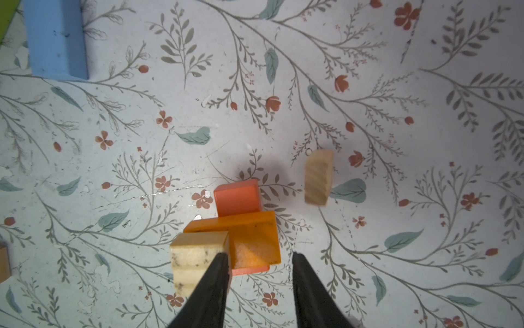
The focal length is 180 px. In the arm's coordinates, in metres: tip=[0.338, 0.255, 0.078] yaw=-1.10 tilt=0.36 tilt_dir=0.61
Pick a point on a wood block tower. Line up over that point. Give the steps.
Wood block tower: pixel (246, 227)
Spot straight below the gripper: (259, 246)
Gap right in the image ≈ -0.008 m
Gap up in the image ≈ 0.012 m
Image right, in the arm's axes = (cos(yaw), sin(yaw)) = (cos(-1.10), sin(-1.10)) = (0.454, -0.891)
Image up, in the arm's axes = (-sin(yaw), cos(yaw)) = (0.891, 0.454)
Move = gap right × image right + gap up × image up = -0.008 × (0.454, -0.891) + 0.012 × (0.891, 0.454) = (0.007, 0.013) m
Goal = tip + move = (0.338, 0.255) + (0.007, 0.013) = (0.345, 0.268) m
Length of the move = √(0.007² + 0.013²) = 0.015 m
Lined up to begin with (within 0.02 m)? 0.015 < 0.02, so yes
